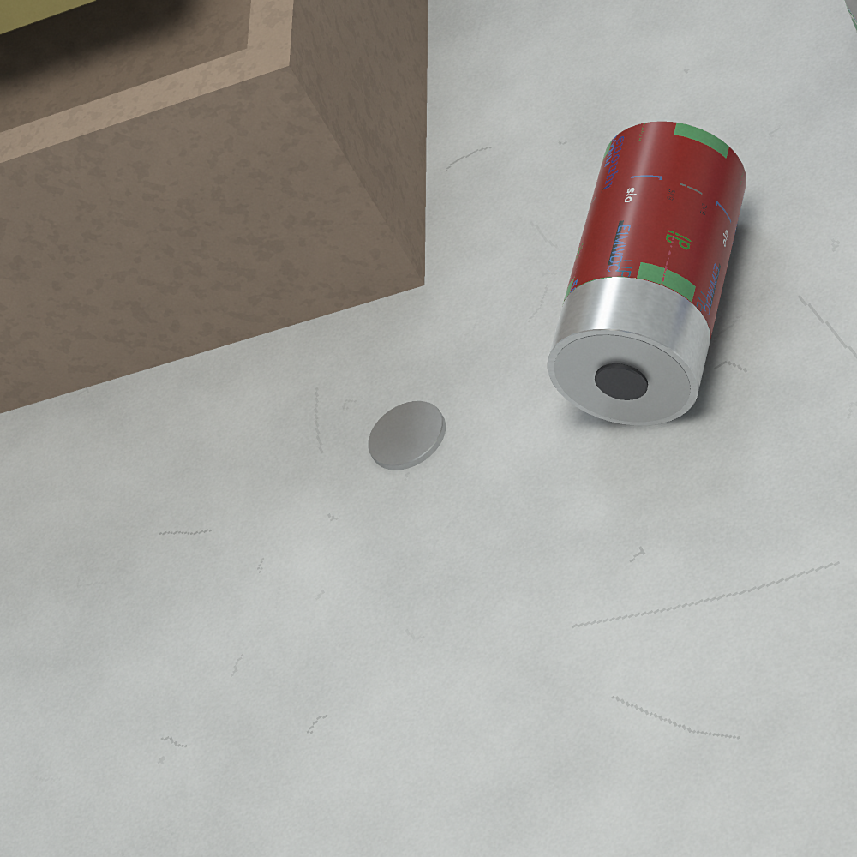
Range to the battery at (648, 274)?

Approximately 54.6 centimetres.

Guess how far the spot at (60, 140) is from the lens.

Approximately 58.8 centimetres.

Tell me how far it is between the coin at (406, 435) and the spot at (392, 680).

Approximately 6.7 centimetres.

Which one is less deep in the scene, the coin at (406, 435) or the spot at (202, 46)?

The coin at (406, 435).

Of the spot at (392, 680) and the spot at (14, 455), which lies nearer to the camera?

The spot at (392, 680).

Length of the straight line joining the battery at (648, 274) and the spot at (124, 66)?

Approximately 23.5 centimetres.

